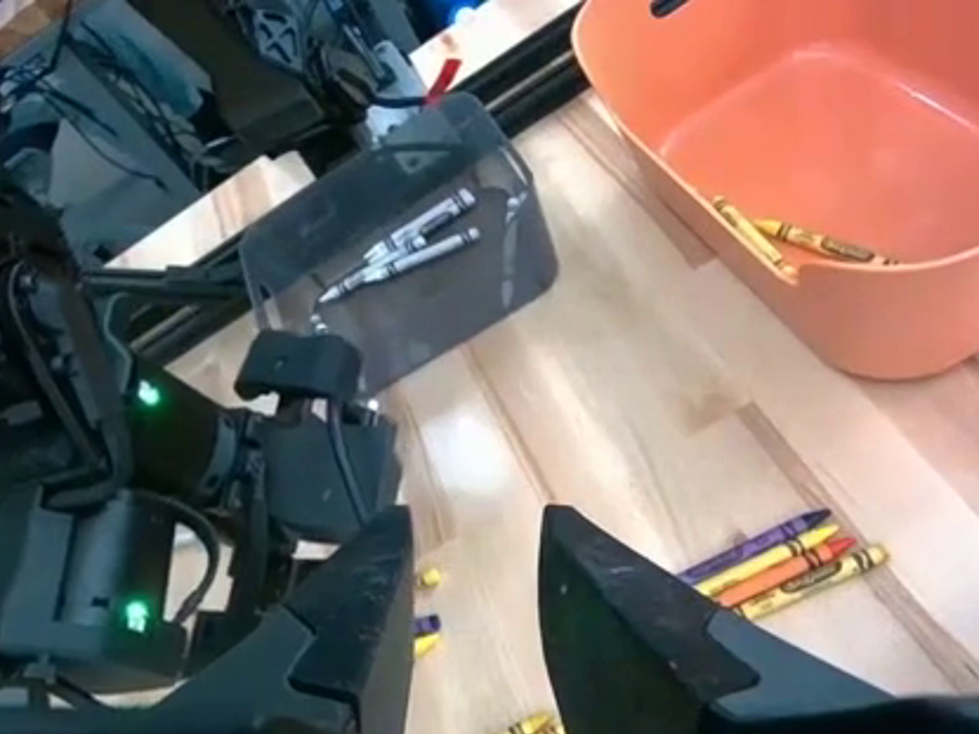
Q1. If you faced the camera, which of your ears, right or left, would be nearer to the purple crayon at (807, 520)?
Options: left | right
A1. left

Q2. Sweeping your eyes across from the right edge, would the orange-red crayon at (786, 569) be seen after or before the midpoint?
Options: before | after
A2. before

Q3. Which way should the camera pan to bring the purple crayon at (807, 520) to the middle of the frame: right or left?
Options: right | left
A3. right

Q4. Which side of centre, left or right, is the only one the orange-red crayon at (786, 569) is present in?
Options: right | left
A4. right

